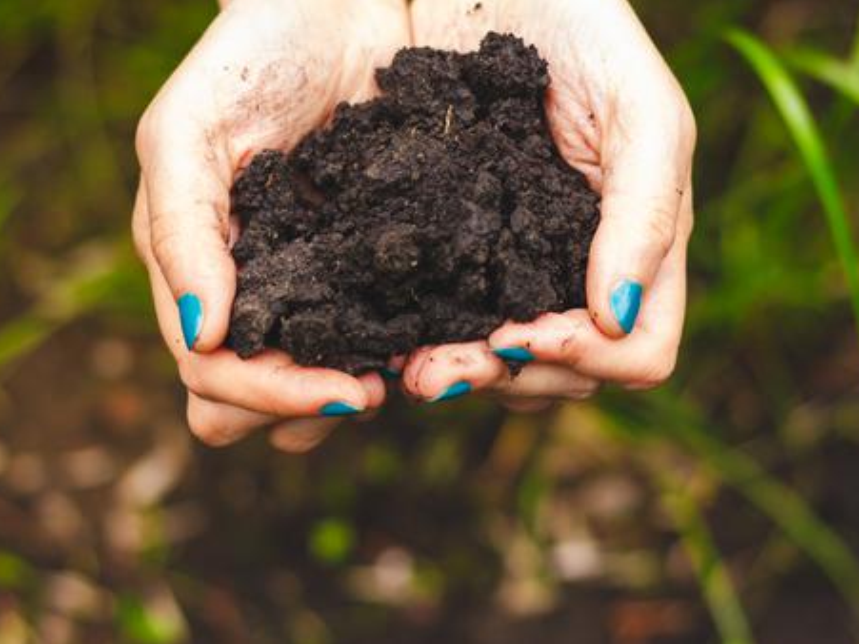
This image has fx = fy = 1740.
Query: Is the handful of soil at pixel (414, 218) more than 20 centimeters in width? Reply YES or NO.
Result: NO
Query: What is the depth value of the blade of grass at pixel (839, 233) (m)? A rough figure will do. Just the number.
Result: 0.50
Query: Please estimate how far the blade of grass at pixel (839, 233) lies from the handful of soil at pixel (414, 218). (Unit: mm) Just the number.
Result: 123
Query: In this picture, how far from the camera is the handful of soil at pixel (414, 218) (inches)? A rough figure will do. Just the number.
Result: 19
